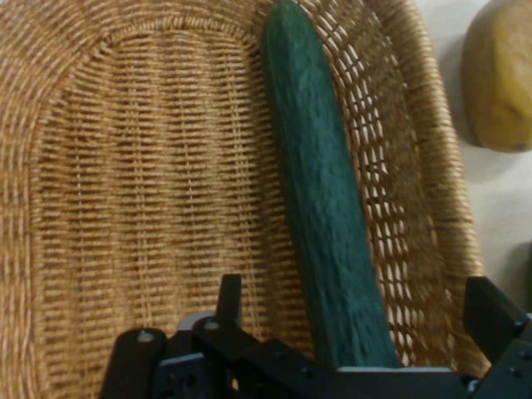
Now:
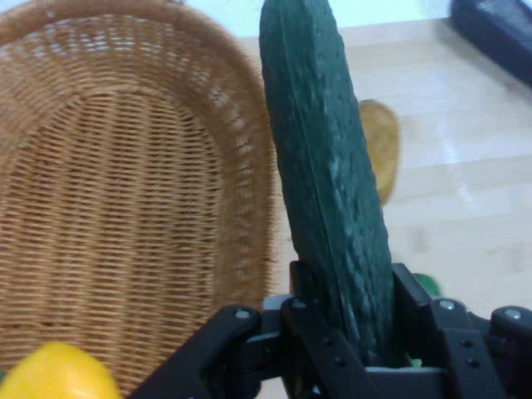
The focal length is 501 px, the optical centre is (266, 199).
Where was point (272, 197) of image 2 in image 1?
[438, 128]
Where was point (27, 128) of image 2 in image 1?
[46, 96]
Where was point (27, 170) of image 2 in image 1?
[59, 153]
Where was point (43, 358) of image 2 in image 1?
out of view
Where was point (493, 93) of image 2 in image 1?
out of view
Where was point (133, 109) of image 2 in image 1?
[182, 49]
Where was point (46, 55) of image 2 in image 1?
out of view
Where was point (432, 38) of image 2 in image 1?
out of view
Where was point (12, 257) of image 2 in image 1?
[66, 273]
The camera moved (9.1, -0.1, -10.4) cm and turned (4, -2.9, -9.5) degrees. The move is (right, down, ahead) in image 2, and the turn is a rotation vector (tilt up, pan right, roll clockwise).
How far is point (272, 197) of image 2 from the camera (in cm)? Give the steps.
Same point in image 1: (438, 128)
Lens distortion: small
With the camera's turn undone = (438, 128) rotated by (-4, 2.9, 9.5) degrees = (472, 194)
Shift in x = 472 − 272 = 200 px
Pixels from centre = 472 − 266 = 206 px
Depth = (focal length × move right − pixels from centre × move ahead) / shift = (501 × 9.1 − 206 × (-10.4)) / 200 = (4559.1 − (-2142.4)) / 200 = 6701.5 / 200 = 33.5 cm
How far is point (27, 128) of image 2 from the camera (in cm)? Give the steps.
Same point in image 1: (46, 96)
Lens distortion: small
With the camera's turn undone = (46, 96) rotated by (-4, 2.9, 9.5) degrees = (95, 102)
Shift in x = 95 − 27 = 68 px
Pixels from centre = 95 − 266 = -171 px
Depth = (focal length × move right − pixels from centre × move ahead) / shift = (501 × 9.1 − (-171) × (-10.4)) / 68 = (4559.1 − 1778.4) / 68 = 2780.7 / 68 = 40.9 cm
